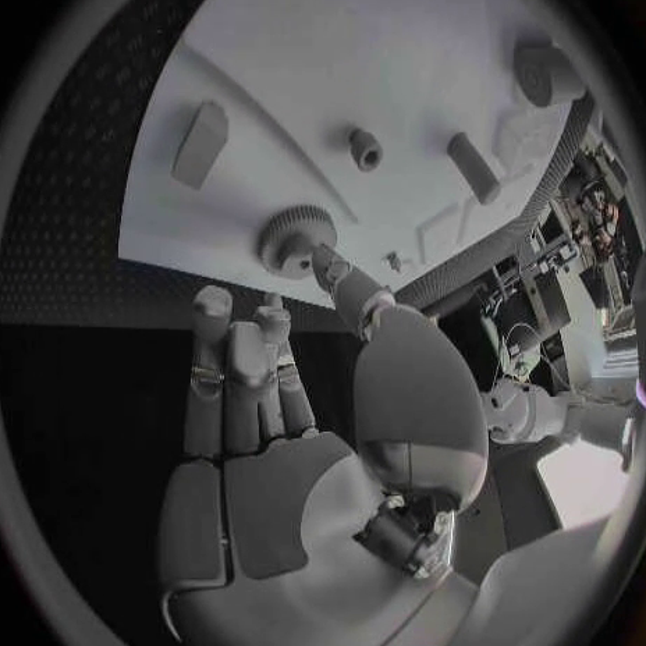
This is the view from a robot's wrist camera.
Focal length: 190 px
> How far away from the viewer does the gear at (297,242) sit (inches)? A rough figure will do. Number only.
5
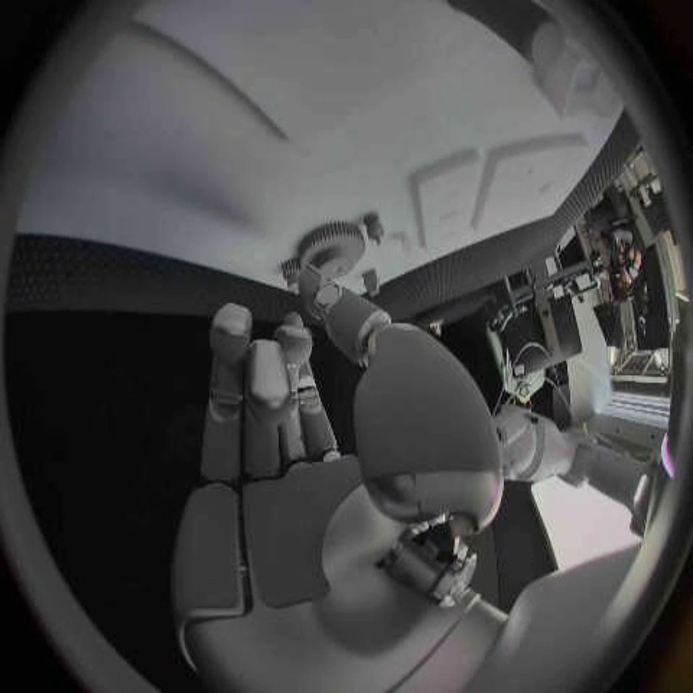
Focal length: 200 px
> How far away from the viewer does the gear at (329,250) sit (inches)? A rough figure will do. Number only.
6
